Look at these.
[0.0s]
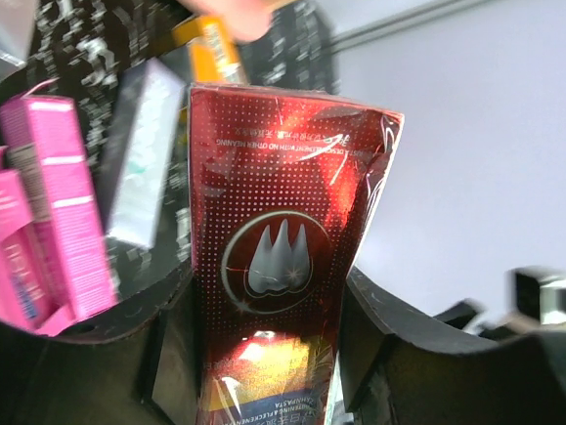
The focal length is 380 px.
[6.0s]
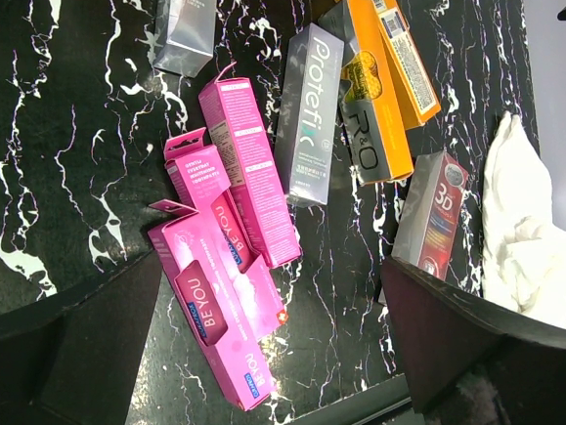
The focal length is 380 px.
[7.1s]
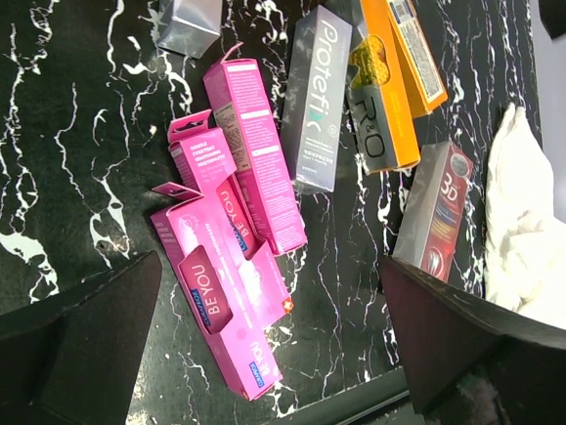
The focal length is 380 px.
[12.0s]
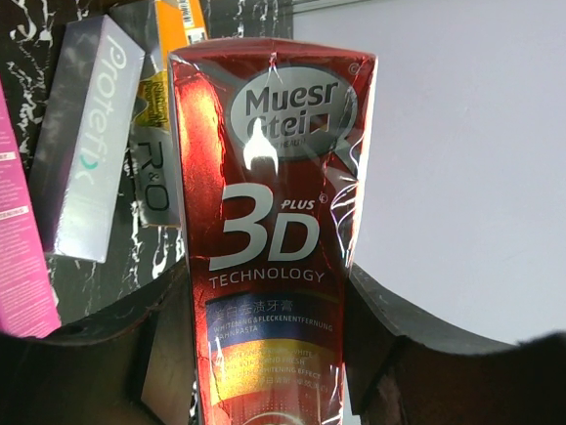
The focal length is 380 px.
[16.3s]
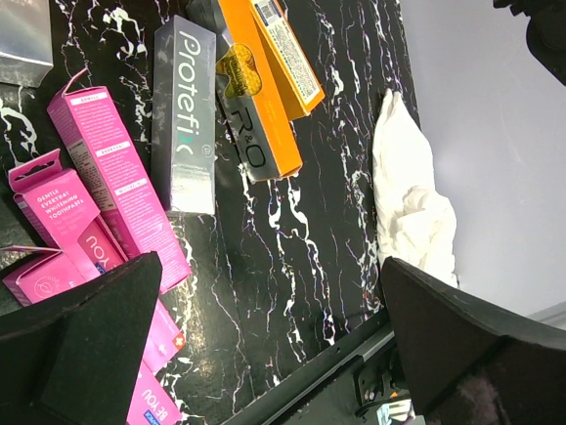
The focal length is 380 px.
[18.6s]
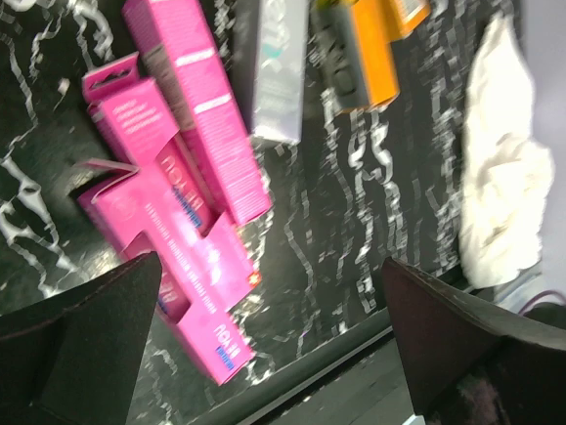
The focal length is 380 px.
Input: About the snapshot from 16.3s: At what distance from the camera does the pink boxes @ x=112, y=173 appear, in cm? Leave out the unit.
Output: 27.2
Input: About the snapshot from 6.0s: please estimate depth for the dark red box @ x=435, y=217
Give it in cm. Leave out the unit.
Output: 44.2
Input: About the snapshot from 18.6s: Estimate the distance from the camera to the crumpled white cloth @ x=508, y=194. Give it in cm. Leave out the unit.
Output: 52.1
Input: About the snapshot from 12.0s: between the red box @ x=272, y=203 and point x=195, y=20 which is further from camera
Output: point x=195, y=20
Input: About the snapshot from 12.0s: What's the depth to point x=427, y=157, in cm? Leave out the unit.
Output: 75.4
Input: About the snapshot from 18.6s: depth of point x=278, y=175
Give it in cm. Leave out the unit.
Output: 33.4
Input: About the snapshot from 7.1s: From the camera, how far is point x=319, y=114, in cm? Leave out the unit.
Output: 34.3
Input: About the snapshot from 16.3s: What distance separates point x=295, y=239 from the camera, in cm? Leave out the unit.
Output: 46.1
